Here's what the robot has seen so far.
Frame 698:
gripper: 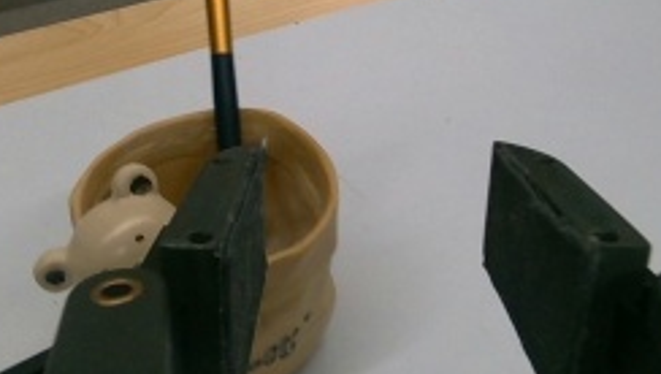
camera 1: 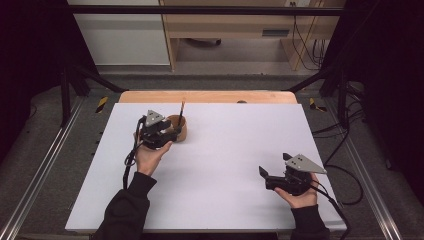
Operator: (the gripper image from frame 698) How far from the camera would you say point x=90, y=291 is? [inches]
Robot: 2.7
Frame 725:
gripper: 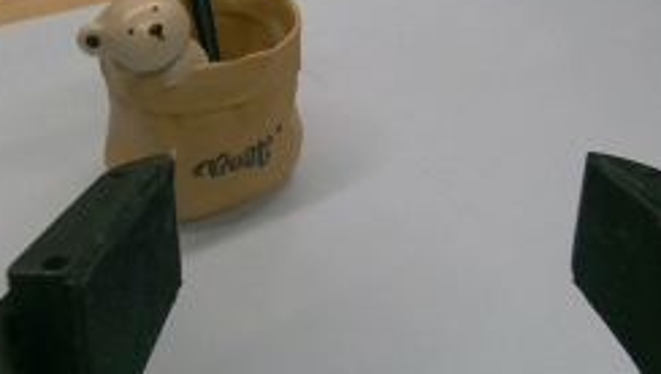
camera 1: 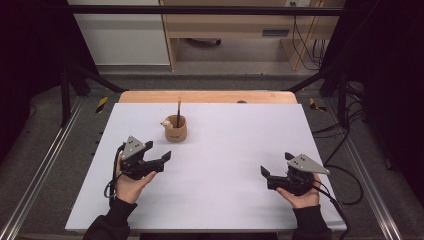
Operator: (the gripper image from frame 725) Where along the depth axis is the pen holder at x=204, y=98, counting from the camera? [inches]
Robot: 8.1
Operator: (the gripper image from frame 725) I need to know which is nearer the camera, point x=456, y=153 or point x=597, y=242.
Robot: point x=597, y=242
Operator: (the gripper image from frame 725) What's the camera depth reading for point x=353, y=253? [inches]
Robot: 9.7
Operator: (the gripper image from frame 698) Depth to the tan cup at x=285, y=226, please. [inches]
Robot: 8.4
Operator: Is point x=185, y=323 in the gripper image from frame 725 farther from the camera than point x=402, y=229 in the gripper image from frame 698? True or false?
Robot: false
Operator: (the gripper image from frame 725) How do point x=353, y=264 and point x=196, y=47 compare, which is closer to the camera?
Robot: point x=196, y=47
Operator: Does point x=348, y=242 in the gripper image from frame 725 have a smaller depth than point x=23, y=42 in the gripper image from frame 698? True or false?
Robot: true
